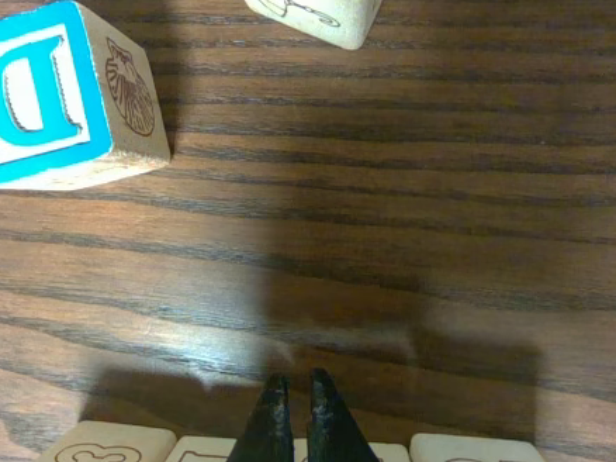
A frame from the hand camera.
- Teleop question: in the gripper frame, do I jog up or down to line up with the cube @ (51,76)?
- The gripper should go up.
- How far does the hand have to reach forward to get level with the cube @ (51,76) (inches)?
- I'd say 0.8 inches.
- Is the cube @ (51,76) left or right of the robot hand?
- Easy: left.
